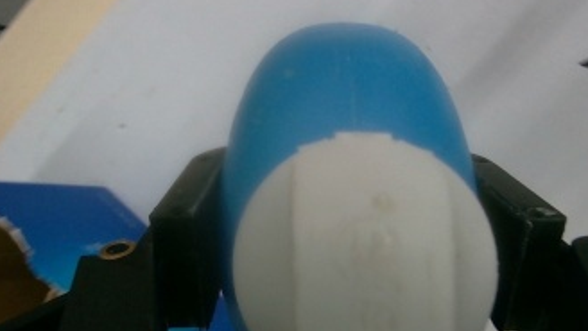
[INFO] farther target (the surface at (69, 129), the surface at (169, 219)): the surface at (69, 129)
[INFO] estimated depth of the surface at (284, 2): 38.2 centimeters
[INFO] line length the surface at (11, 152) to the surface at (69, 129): 6.6 centimeters
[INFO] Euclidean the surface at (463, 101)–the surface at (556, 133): 8.9 centimeters
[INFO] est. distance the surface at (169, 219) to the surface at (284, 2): 35.4 centimeters
